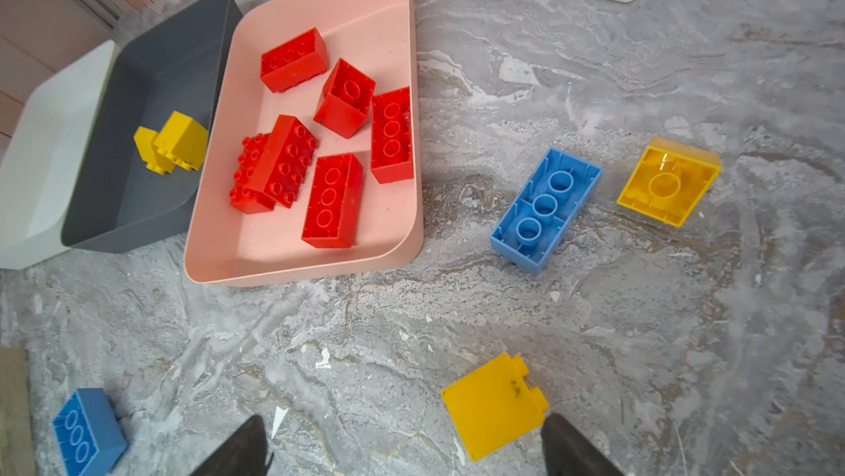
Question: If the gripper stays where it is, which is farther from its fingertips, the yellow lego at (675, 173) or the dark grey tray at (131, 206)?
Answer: The dark grey tray

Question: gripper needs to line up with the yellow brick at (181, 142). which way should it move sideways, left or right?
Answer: Left

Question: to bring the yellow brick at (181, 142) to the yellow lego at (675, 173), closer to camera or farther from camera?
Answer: Closer

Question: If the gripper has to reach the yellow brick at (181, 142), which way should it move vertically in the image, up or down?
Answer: Up

